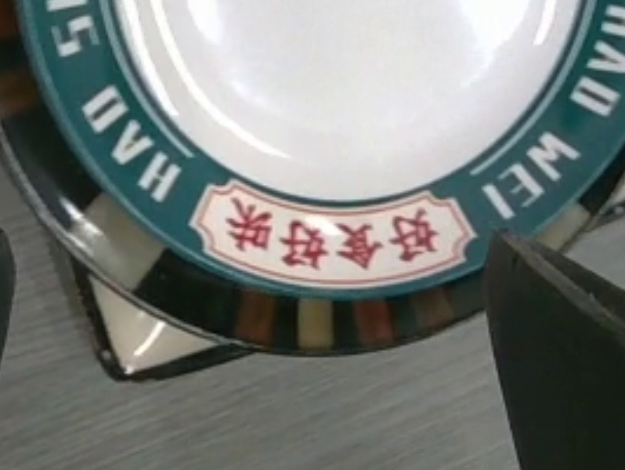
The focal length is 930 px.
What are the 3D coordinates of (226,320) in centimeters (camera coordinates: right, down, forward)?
(-2.5, 2.5, 27.4)

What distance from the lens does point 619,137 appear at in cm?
29.0

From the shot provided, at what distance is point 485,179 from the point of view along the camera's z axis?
0.291 metres

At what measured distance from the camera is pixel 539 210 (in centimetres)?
29.0

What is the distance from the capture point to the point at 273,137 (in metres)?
0.273

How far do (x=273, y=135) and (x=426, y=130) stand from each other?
49mm

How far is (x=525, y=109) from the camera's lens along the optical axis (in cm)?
29.2

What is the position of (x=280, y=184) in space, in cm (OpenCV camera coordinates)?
(-1.0, -1.5, 27.3)

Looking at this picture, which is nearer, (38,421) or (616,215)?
(38,421)

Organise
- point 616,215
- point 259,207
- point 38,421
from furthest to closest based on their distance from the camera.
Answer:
point 616,215, point 38,421, point 259,207

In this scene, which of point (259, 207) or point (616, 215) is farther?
point (616, 215)

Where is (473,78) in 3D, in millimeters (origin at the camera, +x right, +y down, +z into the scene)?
(50, -49, 289)

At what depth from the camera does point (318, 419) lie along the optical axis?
0.340 meters

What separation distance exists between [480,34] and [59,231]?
0.141 metres

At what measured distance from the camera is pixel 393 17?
0.280 m

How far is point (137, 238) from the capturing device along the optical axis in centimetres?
25.7

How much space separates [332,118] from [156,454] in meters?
0.133

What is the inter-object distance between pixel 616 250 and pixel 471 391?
0.077 metres

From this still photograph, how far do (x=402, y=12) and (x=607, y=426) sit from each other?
0.198 metres

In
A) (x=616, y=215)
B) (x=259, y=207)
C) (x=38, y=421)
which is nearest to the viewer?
(x=259, y=207)

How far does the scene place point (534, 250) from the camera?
0.434ft

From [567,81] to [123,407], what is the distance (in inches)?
7.08
